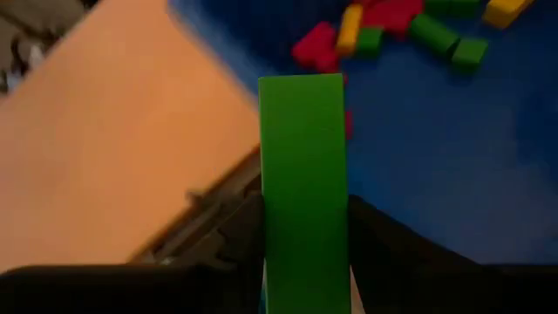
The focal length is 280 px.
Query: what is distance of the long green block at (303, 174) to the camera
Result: roughly 96 millimetres
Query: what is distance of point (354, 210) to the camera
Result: roughly 92 millimetres
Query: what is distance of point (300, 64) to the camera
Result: roughly 413 millimetres
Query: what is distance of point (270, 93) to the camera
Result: roughly 97 millimetres
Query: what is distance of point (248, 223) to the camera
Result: roughly 79 millimetres
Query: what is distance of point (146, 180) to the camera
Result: roughly 524 millimetres
